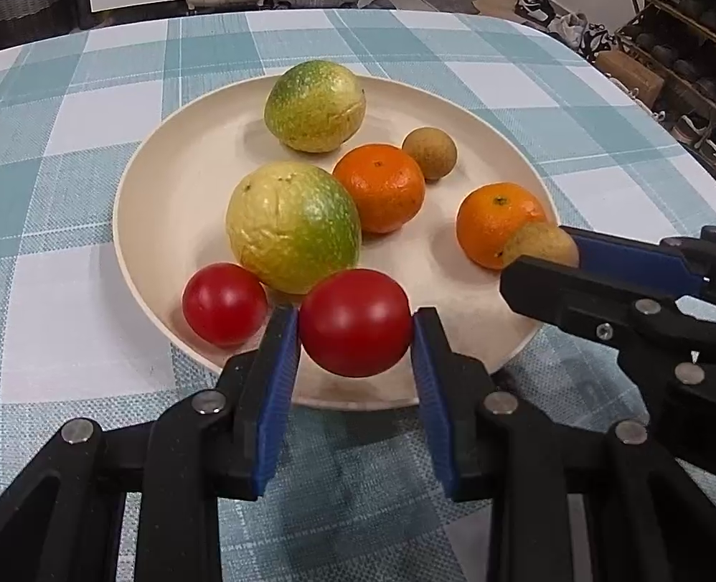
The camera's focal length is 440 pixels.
Looking at this photo, is the point at (x=105, y=240) farther from the camera than the red tomato @ (x=223, y=303)?
Yes
Not the pixel distance, the real one: how far is the cream plate @ (x=166, y=214) from the red tomato @ (x=223, y=303)?
3.0 inches
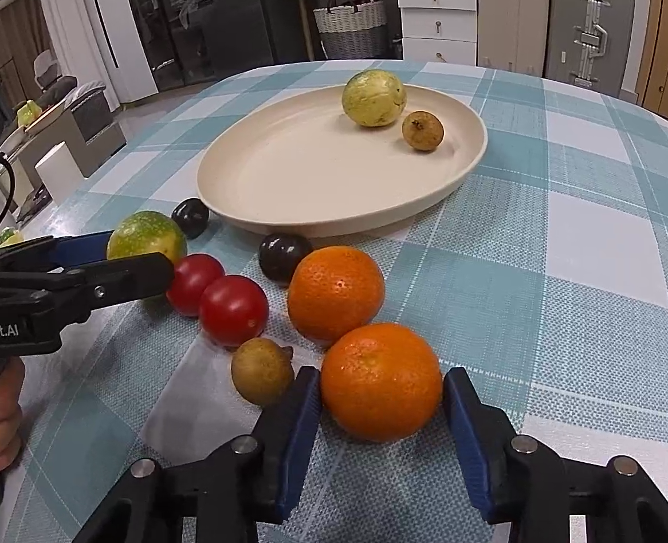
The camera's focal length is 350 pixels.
Looking at this photo, is the plum @ (x=285, y=258) farther from the camera than the small brown fruit @ (x=263, y=371)?
Yes
Not the pixel distance, the real one: how far is the plum @ (x=285, y=258) from the small brown fruit @ (x=263, y=371)?
2.3 inches
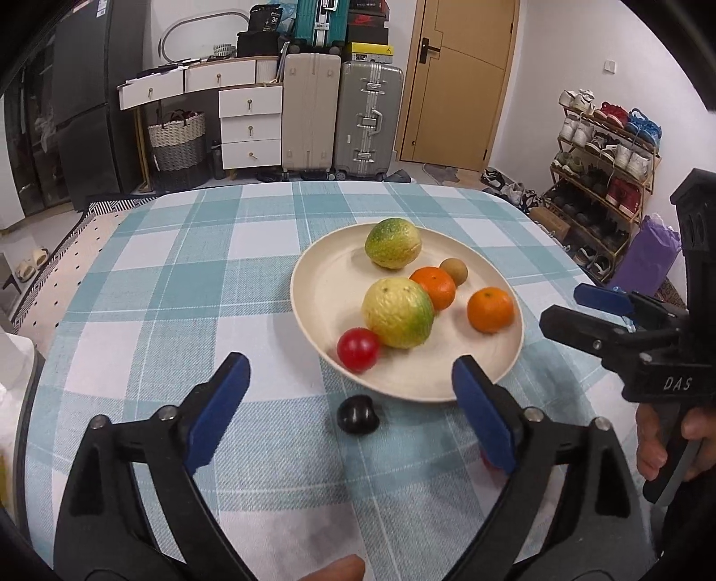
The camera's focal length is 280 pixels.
Looking at this photo, is the red fruit @ (x=358, y=350) farther from the camera than the cream plate @ (x=322, y=286)?
No
Not the pixel distance, the real one: how far is the point at (x=381, y=337) from the red fruit @ (x=358, y=350)?
0.9 inches
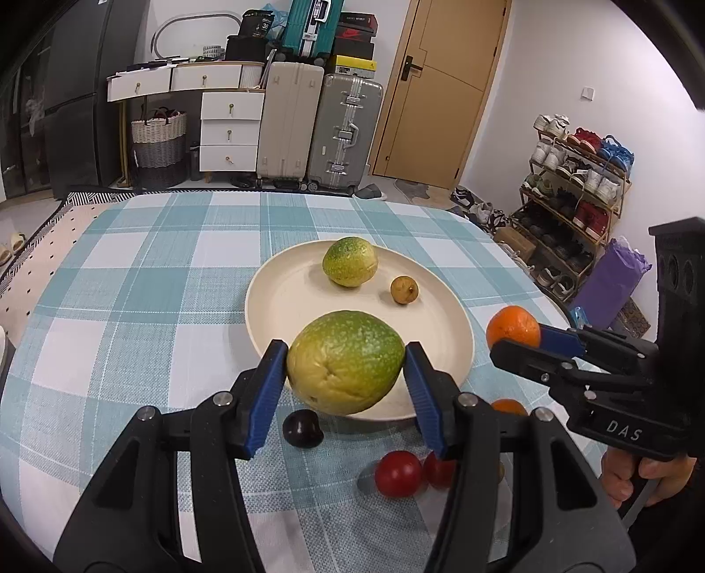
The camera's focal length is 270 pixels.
Looking at this photo, is the dark plum @ (x=302, y=429) farther from the camera than the checked tablecloth @ (x=146, y=282)?
No
Not the pixel distance, the real one: how far is the dark plum @ (x=302, y=429) from the small brown fruit @ (x=404, y=290)?
6.7 inches
